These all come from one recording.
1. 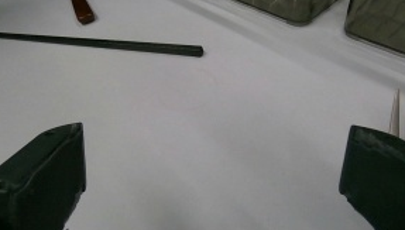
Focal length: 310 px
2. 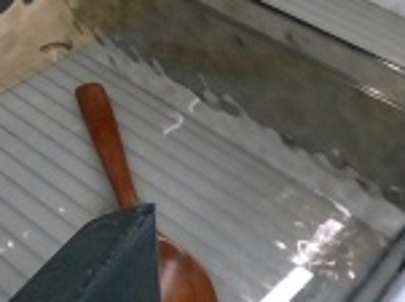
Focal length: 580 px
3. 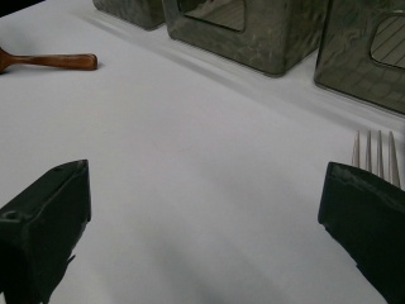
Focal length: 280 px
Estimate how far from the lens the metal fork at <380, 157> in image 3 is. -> about 17 cm
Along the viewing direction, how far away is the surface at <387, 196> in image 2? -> about 26 cm
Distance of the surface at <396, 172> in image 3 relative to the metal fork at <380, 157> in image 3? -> about 1 cm
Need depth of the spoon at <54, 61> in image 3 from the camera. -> about 29 cm
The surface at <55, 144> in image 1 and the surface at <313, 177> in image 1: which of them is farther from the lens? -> the surface at <313, 177> in image 1
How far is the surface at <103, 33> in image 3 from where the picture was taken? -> about 34 cm
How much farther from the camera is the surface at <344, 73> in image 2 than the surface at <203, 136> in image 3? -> 5 cm
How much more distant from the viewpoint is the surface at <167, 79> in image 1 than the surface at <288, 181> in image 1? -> about 6 cm
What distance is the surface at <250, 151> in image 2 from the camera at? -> about 31 cm
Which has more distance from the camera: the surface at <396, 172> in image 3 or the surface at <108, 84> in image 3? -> the surface at <108, 84> in image 3
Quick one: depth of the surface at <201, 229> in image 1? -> about 14 cm
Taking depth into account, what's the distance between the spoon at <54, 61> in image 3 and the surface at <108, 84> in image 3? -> about 8 cm
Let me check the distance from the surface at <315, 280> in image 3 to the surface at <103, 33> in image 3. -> about 35 cm
